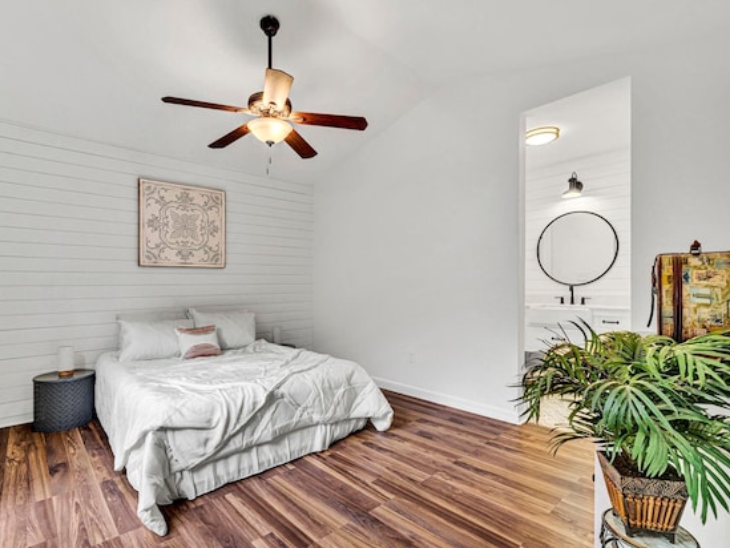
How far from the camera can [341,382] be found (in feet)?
9.93

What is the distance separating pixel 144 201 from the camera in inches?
152

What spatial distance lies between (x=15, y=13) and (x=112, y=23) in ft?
1.71

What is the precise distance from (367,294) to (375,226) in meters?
0.79

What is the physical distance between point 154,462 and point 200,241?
2681mm

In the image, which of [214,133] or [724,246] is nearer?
[724,246]

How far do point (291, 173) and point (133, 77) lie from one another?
2106 millimetres

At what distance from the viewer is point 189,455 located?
2.19 meters

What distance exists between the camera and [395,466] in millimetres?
2607

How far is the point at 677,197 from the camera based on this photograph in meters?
2.53

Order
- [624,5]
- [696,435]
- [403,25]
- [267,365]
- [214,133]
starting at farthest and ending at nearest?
[214,133] → [267,365] → [403,25] → [624,5] → [696,435]

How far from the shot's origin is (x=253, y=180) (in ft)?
15.5

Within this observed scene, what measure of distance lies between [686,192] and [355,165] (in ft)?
10.3

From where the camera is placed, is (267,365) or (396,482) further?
(267,365)

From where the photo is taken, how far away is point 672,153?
2.56 metres

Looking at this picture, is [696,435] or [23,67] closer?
[696,435]

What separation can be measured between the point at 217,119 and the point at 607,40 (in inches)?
124

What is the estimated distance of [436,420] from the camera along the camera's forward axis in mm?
3418

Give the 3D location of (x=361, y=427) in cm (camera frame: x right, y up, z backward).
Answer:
(-4, -125, -318)

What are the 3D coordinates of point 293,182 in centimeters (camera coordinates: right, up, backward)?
(-95, 120, -512)

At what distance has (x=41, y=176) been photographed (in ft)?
10.9

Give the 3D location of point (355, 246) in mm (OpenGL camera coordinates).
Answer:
(-117, 328, -4706)

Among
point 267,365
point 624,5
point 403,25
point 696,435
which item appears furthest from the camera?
point 267,365
